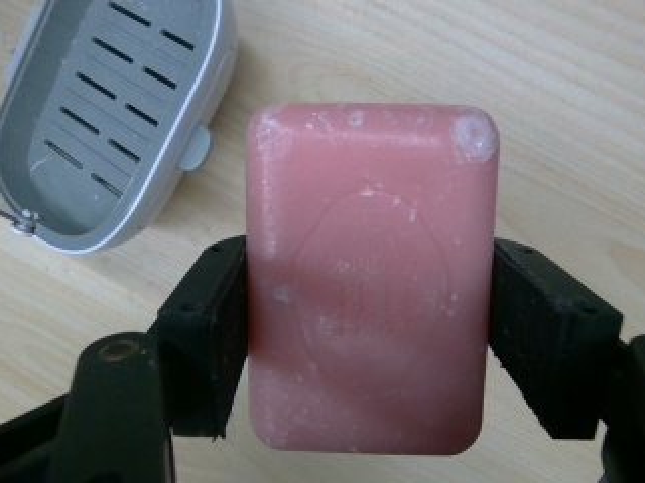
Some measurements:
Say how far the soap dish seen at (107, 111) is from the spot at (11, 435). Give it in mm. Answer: The distance is about 154 mm.
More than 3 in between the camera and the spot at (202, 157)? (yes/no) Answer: Yes
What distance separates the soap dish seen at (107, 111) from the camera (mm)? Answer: Depth: 184 mm.
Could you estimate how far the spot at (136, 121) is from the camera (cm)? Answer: It's about 17.9 cm away.
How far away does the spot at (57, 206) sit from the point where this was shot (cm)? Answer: I'd say 19.0 cm.
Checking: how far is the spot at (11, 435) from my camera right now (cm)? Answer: That's 6.2 cm.
